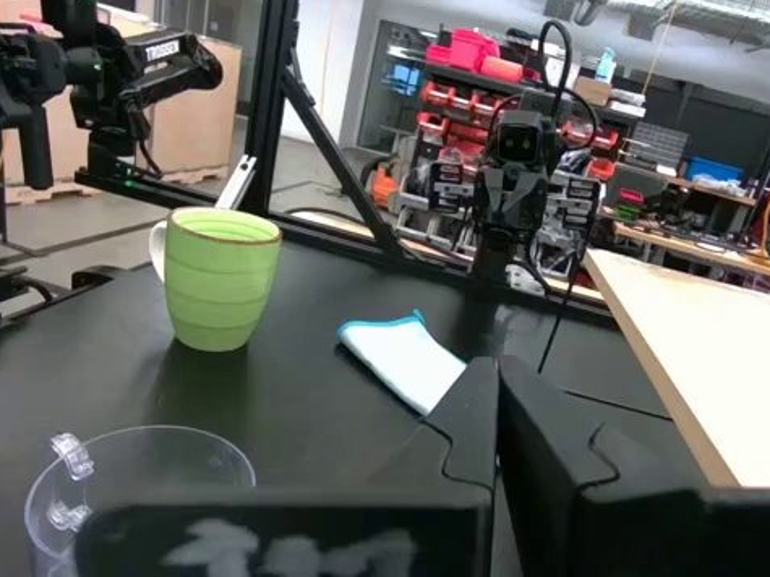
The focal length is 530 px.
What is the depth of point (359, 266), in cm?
74.4
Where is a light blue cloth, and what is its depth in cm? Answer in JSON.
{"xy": [404, 357], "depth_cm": 50.4}
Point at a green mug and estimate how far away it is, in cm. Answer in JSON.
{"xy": [214, 245], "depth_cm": 40.6}
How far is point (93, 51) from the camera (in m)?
0.62
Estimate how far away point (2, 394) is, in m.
0.34
